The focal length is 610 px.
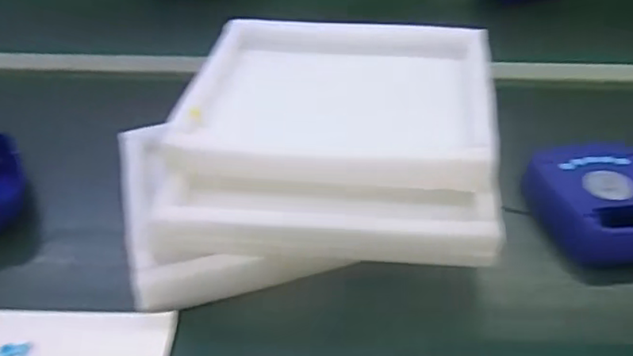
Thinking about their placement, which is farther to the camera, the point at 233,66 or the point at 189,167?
the point at 233,66

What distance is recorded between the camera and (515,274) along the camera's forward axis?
0.66 metres

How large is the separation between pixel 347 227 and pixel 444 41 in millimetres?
303

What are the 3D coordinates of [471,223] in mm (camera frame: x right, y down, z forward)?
(158, 47, 619)

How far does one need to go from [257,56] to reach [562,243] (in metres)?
0.44

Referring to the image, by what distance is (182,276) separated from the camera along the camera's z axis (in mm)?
634

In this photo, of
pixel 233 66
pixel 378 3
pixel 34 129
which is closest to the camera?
pixel 233 66

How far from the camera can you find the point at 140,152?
775 millimetres

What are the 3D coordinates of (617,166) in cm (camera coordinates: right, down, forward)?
(36.1, -1.3, 72.0)

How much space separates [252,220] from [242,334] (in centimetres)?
11.7

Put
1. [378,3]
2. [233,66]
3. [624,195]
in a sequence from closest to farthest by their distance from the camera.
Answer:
[624,195], [233,66], [378,3]

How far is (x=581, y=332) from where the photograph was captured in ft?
2.12

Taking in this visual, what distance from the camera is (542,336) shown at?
0.64 metres

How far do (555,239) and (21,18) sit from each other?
4.504 feet

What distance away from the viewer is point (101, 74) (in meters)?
1.07

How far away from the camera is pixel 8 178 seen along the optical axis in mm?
757

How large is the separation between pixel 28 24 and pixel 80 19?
126 mm

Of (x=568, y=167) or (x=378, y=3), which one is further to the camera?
(x=378, y=3)

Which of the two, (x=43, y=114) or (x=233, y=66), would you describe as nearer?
(x=233, y=66)

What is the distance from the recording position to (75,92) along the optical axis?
3.449ft

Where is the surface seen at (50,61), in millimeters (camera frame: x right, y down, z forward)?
(-473, -208, 1110)

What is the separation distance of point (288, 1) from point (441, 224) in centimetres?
108.4

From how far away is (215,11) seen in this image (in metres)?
1.53
